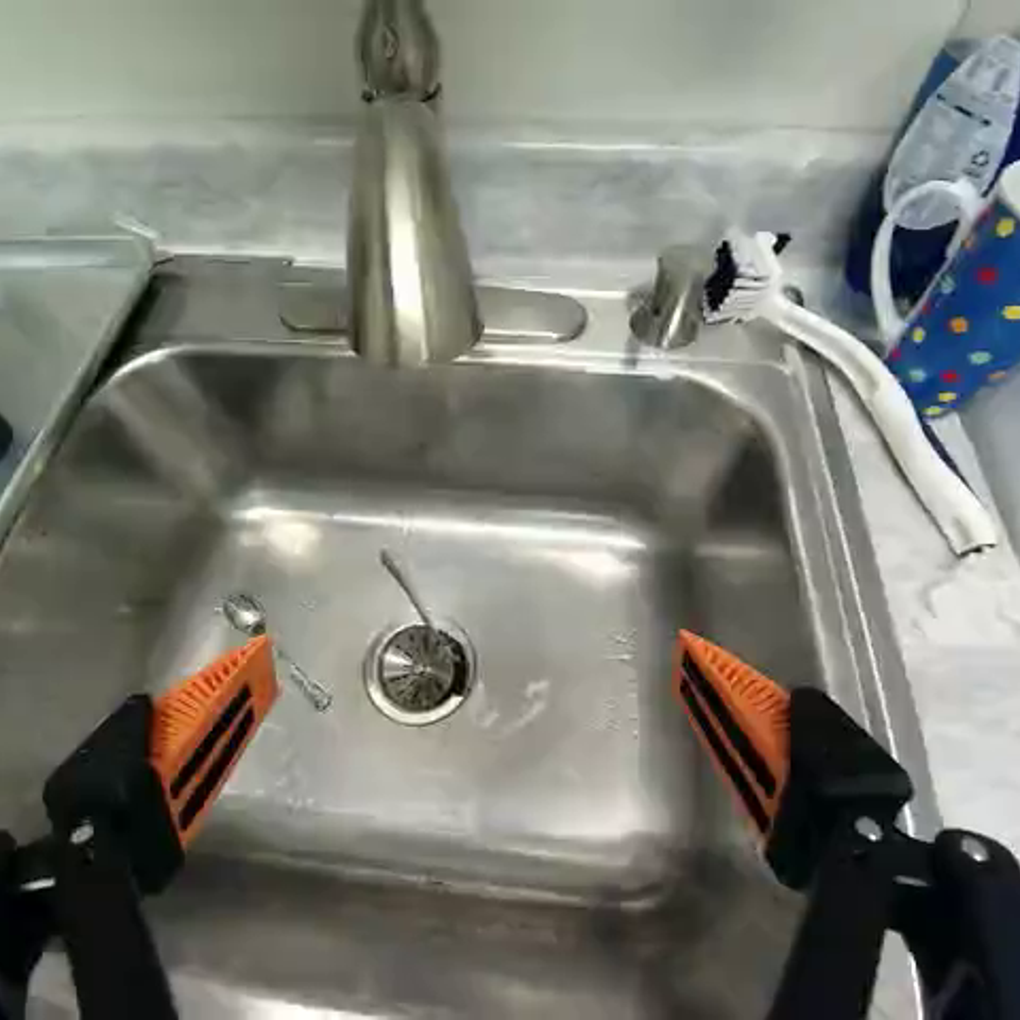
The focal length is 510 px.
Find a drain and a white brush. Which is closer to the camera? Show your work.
Drain: at (419, 668), depth ≈ 51.7 cm
White brush: at (744, 281), depth ≈ 37.9 cm
Compare the depths: 37.9 < 51.7
Closer to the camera: white brush
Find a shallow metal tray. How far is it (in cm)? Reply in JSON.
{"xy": [22, 317], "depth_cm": 45.2}
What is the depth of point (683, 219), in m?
0.416
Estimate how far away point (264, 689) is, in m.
0.180
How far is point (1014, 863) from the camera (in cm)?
9.4
